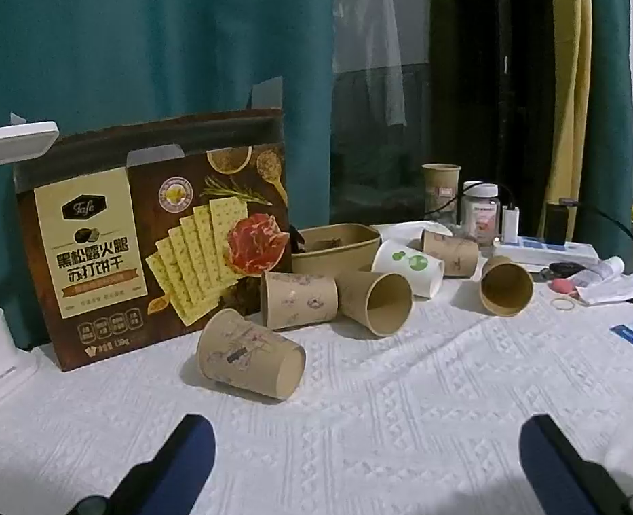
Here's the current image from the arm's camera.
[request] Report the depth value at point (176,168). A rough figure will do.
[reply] It's about 45 cm away.
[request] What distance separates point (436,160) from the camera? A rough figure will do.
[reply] I'd say 134 cm.
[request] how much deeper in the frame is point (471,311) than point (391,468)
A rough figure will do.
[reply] Around 23 cm deeper.
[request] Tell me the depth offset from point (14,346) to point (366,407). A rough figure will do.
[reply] Looks like -8 cm.
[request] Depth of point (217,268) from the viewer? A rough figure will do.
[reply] 51 cm.
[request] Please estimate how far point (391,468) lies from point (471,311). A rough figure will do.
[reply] ~29 cm
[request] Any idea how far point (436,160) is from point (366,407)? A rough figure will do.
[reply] Close to 114 cm.
